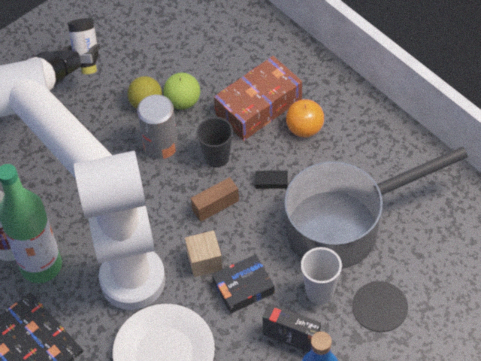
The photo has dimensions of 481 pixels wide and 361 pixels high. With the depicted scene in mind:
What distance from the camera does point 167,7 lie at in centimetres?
241.8

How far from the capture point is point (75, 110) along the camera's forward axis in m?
2.280

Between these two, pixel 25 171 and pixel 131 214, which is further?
pixel 25 171

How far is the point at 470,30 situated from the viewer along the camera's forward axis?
3.400 meters

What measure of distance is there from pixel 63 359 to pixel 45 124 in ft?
1.331

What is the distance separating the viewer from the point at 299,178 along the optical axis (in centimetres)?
207.5

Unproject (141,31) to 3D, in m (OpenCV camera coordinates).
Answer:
(-0.202, -0.305, 2.385)

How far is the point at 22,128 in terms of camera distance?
2261mm

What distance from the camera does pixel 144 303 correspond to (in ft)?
6.643

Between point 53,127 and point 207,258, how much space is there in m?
0.365

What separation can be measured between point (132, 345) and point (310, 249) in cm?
34.8

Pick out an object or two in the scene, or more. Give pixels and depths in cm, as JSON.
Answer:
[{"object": "cup", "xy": [215, 141], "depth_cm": 220.1}, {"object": "ball", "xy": [142, 89], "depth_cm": 222.2}]

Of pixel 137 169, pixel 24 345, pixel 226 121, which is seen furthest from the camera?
pixel 226 121

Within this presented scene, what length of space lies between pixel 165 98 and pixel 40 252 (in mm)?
370

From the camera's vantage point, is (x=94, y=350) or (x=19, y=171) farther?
(x=19, y=171)

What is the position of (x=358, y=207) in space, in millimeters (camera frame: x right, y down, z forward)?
(216, 50, 2130)

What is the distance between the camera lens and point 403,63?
215.1 centimetres

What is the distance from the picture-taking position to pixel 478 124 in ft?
6.813
